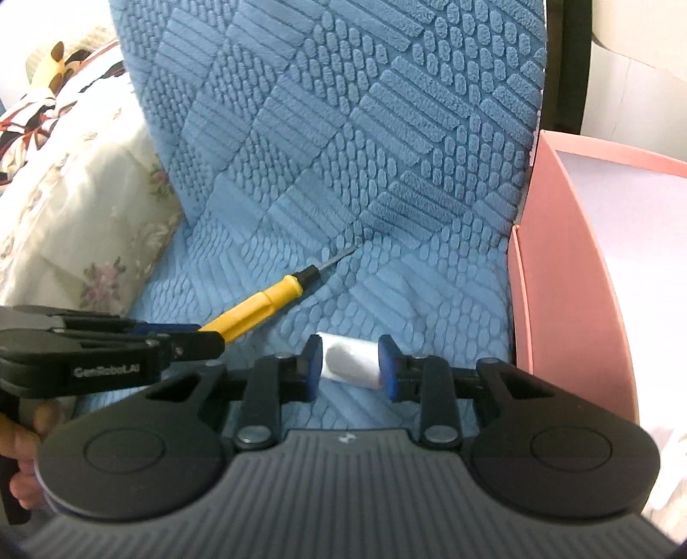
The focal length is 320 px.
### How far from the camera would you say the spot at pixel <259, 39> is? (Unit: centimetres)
18.3 centimetres

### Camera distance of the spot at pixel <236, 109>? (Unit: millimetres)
236 millimetres

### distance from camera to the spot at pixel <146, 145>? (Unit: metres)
0.291 metres

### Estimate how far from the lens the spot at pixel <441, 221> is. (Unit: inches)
10.0 inches

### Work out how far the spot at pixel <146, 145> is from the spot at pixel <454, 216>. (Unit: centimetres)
33.7 centimetres

